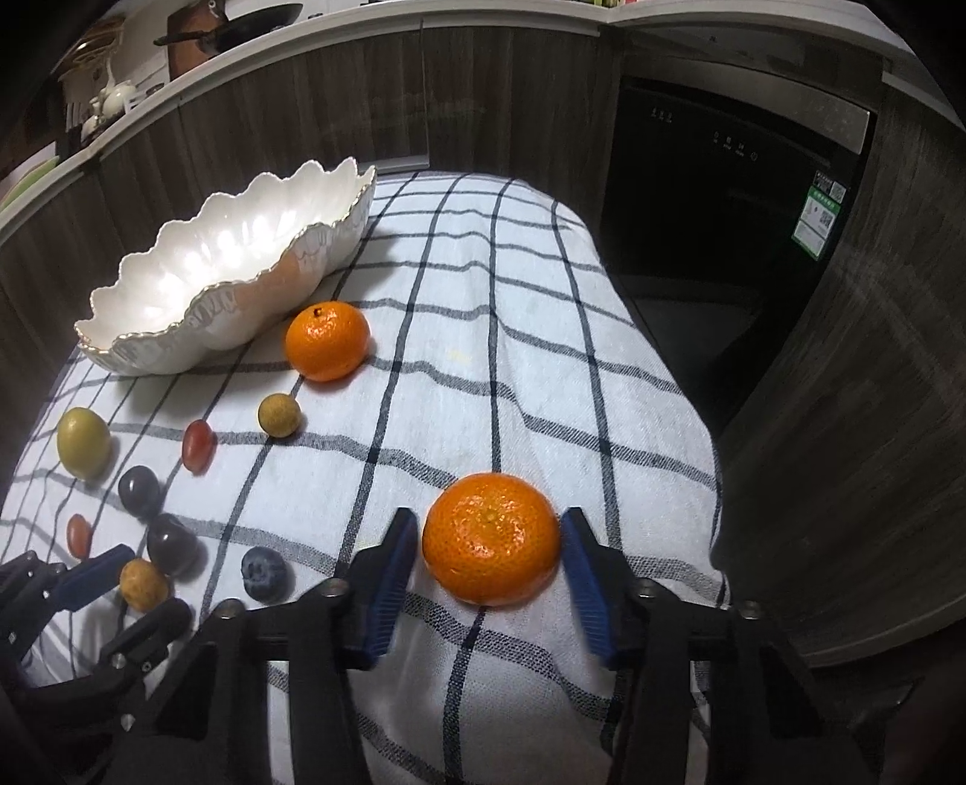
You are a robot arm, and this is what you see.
If you set the yellow-green fruit at [279, 415] next to the tangerine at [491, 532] on a table, which would be smaller?
Answer:
The yellow-green fruit.
In the image, does the yellow-green fruit at [279, 415] appear up or down from the white scalloped ceramic bowl at [223, 273]?
Answer:
Down.
Does the white scalloped ceramic bowl at [223, 273] appear to the left or to the right of the tangerine in the frame?
Answer:
Left.
Which way must the yellow-green fruit at [279, 415] move to be centred horizontally in the photo, right or left?
Answer:
Right.
For the yellow-green fruit at [279, 415], the stationary target, which direction must the checked cloth at [508, 358] be moved horizontally in the image?
Answer:
Left.
hey, quick one: if someone slid the tangerine over to the yellow-green fruit at [279, 415], would it be getting closer to the camera or farther from it?
Answer:
Farther.
Relative to the white scalloped ceramic bowl at [223, 273], is the yellow-green fruit at [279, 415] closer to or farther from the camera?
Answer:
Closer.
